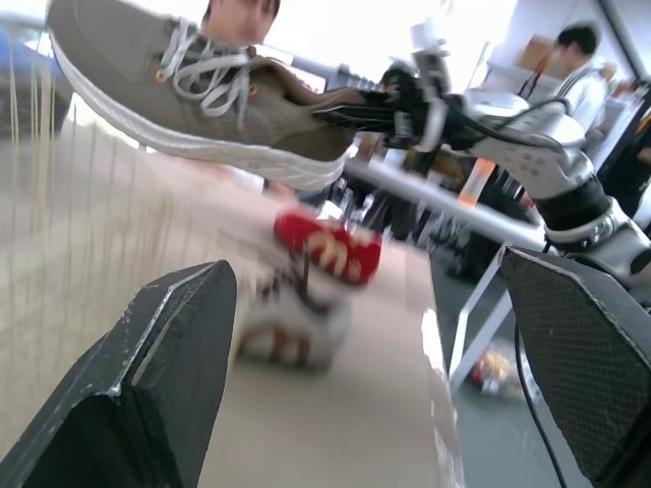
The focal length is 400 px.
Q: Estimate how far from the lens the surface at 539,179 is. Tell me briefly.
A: About 38.0 centimetres from the camera.
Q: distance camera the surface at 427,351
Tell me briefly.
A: Roughly 46.4 centimetres.
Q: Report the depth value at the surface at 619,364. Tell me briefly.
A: Approximately 6.1 centimetres.
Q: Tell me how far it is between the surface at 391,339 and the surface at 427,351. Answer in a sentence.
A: I'd say 4.5 centimetres.
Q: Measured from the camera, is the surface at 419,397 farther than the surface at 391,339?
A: Nope
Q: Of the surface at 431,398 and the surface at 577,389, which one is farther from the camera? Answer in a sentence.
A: I think the surface at 431,398.
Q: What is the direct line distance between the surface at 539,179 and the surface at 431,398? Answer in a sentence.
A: That's roughly 23.6 centimetres.
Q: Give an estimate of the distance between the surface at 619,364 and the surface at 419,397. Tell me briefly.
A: Just about 35.8 centimetres.
